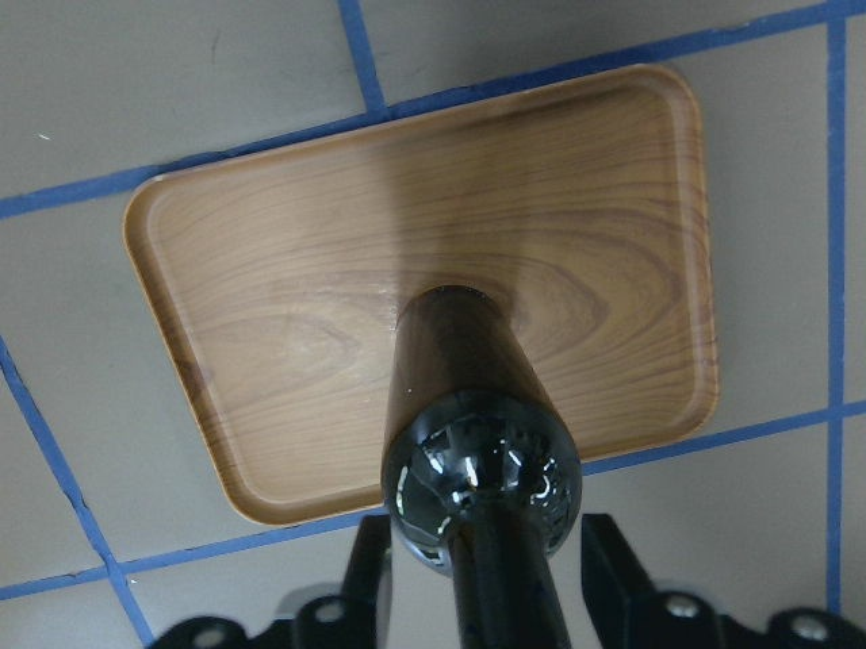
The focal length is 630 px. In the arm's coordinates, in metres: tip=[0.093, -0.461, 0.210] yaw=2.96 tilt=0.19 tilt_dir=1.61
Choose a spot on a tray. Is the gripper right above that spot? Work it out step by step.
Tray: at (555, 199)
Spot straight below the gripper: (473, 482)
Gap right in the picture ≈ 0.063 m
Gap up in the picture ≈ 0.065 m
Picture right, in the arm's axes = (cos(yaw), sin(yaw)) = (cos(2.96), sin(2.96)) = (-0.984, 0.181)
Picture up, in the arm's axes = (-sin(yaw), cos(yaw)) = (-0.181, -0.984)
Move = gap right × picture right + gap up × picture up = 0.063 × (-0.984, 0.181) + 0.065 × (-0.181, -0.984) = (-0.074, -0.053) m
Goal = tip + move = (0.093, -0.461) + (-0.074, -0.053) = (0.019, -0.514) m
Distance to move = √((-0.074)² + (-0.053)²) = 0.091 m
Lined up (within 0.02 m)? 0.091 ≥ 0.02, so no
